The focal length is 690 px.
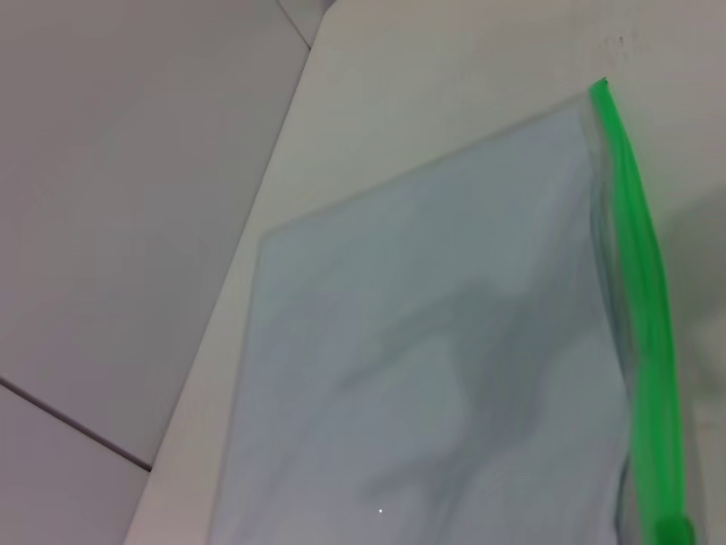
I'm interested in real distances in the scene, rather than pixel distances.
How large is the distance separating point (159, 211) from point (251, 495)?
0.617 ft

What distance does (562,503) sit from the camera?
25.5 cm

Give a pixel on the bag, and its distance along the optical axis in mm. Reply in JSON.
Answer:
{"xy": [431, 363], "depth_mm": 329}

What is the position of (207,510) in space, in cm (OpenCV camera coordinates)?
(-7.5, 11.9, 35.3)

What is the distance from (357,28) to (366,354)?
1.173 ft

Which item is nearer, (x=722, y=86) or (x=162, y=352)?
(x=722, y=86)

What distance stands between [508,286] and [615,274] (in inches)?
1.95

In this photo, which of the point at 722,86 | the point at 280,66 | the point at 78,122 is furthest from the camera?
the point at 280,66

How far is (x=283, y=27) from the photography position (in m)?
0.597

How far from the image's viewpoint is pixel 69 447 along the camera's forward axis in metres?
0.351

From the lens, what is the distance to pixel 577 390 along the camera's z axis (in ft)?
0.914

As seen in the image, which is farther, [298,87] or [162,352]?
[298,87]

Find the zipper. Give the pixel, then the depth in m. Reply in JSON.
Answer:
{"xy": [641, 295], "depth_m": 0.288}

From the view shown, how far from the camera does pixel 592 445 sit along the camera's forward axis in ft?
0.859

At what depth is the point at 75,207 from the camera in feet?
1.247

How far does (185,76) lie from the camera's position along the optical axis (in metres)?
0.476

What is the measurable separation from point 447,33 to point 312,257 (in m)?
0.208

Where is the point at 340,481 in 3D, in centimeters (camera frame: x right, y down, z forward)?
(-0.7, 9.5, 31.7)

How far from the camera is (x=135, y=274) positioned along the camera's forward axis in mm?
408
